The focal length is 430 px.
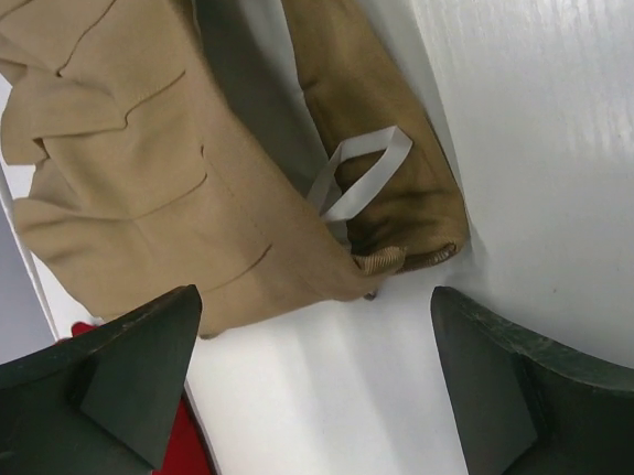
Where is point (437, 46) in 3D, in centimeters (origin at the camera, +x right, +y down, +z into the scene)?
(3.7, -5.8, 13.1)

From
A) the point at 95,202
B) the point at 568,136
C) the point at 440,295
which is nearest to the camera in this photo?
the point at 568,136

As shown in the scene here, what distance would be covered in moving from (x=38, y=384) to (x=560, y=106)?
131 millimetres

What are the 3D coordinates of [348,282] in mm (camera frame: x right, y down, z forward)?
(10, 14, 135)

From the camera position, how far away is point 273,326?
22.3cm

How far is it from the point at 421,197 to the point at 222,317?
0.394 ft

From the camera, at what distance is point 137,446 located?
103mm

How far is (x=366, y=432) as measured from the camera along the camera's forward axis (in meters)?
0.193

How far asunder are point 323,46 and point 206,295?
12.7 centimetres

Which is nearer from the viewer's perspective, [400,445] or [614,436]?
[614,436]

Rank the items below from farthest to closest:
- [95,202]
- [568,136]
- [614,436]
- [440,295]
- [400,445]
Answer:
[95,202], [400,445], [440,295], [568,136], [614,436]

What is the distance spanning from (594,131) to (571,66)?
0.018m

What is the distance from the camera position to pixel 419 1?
132 millimetres

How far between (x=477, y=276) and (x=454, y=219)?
2.1 cm

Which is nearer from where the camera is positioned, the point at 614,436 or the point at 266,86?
the point at 614,436

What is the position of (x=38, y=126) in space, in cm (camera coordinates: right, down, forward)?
(-16.0, -6.4, 25.3)

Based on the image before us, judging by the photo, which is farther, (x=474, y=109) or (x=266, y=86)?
(x=266, y=86)

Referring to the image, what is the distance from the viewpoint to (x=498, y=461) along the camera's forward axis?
0.090 m

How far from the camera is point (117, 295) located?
27.7 centimetres

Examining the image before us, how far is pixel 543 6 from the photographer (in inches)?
4.30

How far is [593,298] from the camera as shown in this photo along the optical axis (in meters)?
0.116

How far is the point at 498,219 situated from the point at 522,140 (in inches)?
0.96

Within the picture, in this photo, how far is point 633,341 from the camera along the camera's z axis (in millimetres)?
112
